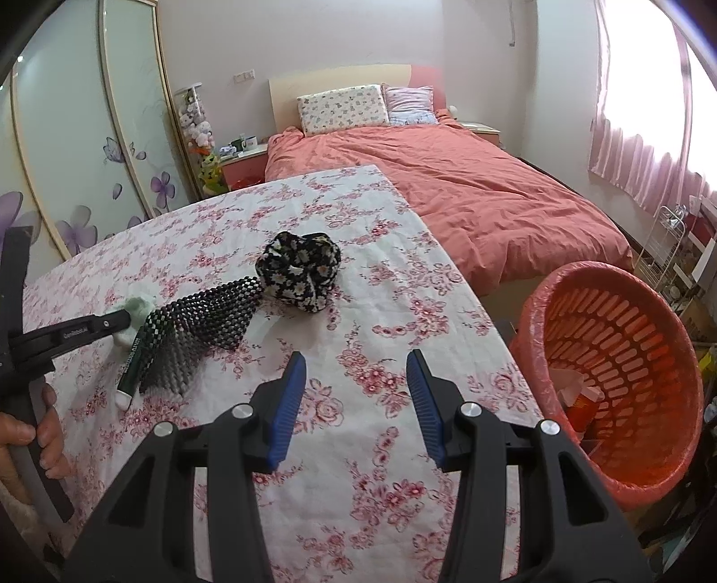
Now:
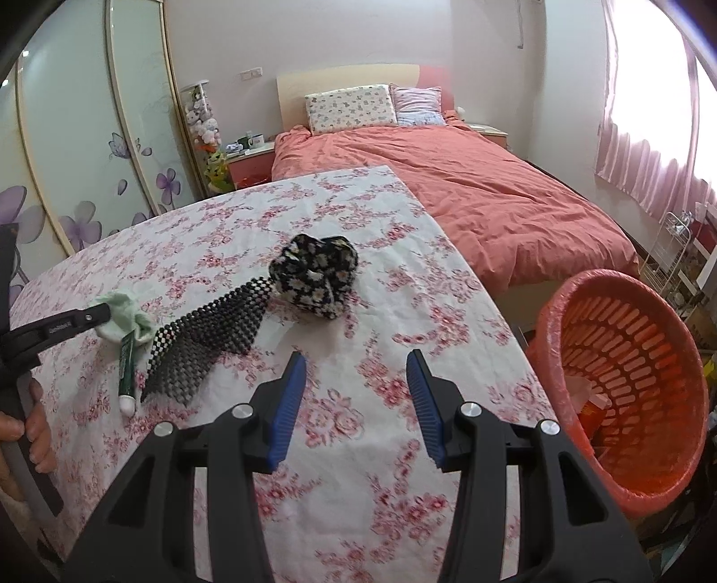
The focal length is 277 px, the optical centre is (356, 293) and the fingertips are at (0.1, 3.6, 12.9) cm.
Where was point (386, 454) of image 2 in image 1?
[365, 440]
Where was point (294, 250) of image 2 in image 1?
[276, 246]
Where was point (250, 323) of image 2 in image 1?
[240, 319]
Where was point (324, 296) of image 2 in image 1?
[305, 290]
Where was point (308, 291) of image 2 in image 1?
[290, 285]
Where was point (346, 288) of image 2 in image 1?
[328, 283]
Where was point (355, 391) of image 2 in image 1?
[335, 380]
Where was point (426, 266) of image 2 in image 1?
[408, 260]
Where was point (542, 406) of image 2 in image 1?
[523, 395]
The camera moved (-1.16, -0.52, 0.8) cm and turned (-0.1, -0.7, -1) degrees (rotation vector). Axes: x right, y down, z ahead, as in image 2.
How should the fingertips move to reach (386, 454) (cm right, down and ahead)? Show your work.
Match in image 1: (365, 440)
Lens distortion: too large to triangulate
Depth by eye ≈ 13.7 cm
Right of the camera ≈ 1.7 cm
Down from the camera ≈ 9.1 cm
From the fingertips = (right, down, depth) - fingertips = (1.7, 9.1, 13.7) - (0.1, 3.6, 12.9) = (1.6, 5.5, 0.8) cm
Is that point where the fingertips would close? no
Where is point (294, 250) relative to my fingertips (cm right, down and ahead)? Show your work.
Match in image 1: (276, 246)
Lens distortion: small
Without the rotation = (276, 246) rotated by (0.1, 0.7, 1) degrees = (280, 244)
Parallax in x = 280 - 294 = -14 px
Pixels from centre = 280 - 356 = -76 px
Depth = (focal length * move right - pixels from centre * move ahead) / parallax = (277 * (-1.16) - (-76) * 0.8) / (-14) = (-321.32 - (-60.8)) / (-14) = -260.52 / (-14) = 18.6 cm
Right of the camera ≈ -4.3 cm
Down from the camera ≈ -3.0 cm
From the fingertips = (right, down, depth) - fingertips = (-4.3, -3.0, 18.6) - (0.1, 3.6, 12.9) = (-4.4, -6.6, 5.7) cm
Is that point where the fingertips would close? no
